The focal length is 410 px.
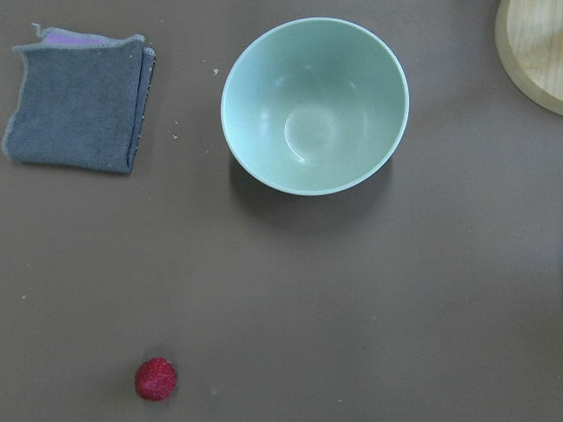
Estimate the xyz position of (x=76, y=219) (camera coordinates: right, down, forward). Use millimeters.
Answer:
(-185, 9, 366)

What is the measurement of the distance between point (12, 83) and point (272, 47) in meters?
0.272

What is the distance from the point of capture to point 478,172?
323 mm

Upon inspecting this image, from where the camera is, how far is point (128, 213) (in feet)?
1.181

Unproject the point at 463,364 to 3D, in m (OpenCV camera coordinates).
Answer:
(0.135, 0.115, 0.303)

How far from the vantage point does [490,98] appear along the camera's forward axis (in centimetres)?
33.1

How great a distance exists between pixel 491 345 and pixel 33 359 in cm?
37.5

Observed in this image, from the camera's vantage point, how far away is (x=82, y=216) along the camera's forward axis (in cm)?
36.6

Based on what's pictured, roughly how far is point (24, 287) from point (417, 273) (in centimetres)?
34.0

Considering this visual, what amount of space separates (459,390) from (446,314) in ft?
0.182

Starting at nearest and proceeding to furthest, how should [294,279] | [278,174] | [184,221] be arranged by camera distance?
1. [278,174]
2. [294,279]
3. [184,221]

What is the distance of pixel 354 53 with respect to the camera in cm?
31.0

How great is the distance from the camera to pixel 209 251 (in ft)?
1.129

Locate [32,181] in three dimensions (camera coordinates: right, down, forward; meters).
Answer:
(-0.233, -0.026, 0.378)

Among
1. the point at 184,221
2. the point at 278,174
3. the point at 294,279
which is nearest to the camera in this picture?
the point at 278,174

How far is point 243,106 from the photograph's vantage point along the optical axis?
31.6cm

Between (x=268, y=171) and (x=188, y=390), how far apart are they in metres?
0.188

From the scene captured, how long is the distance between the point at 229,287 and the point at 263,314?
3.6 centimetres

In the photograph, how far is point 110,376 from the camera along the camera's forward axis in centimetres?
33.9

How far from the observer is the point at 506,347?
30.1 centimetres

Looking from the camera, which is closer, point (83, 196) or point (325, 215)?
point (325, 215)

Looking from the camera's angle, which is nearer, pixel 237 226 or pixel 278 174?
pixel 278 174

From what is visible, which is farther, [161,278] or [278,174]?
[161,278]
